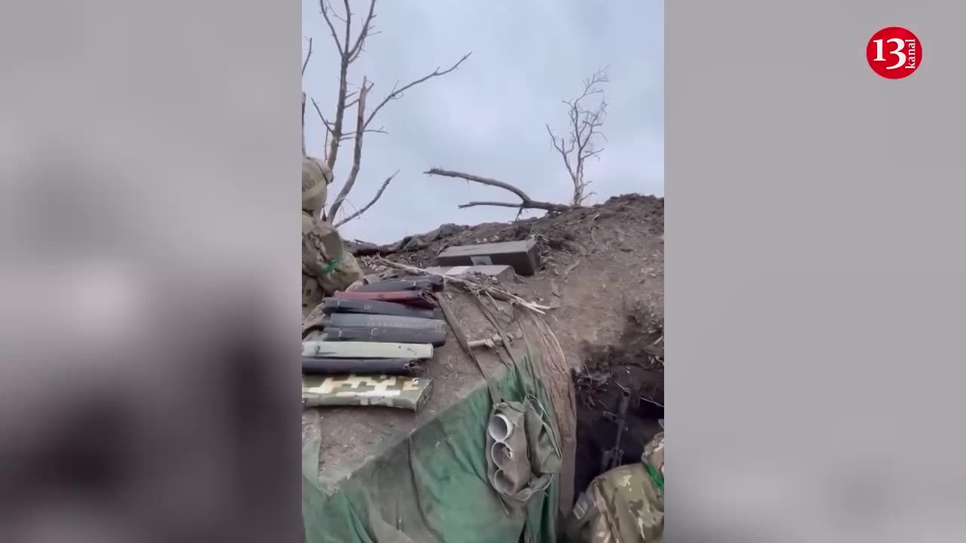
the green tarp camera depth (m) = 2.1
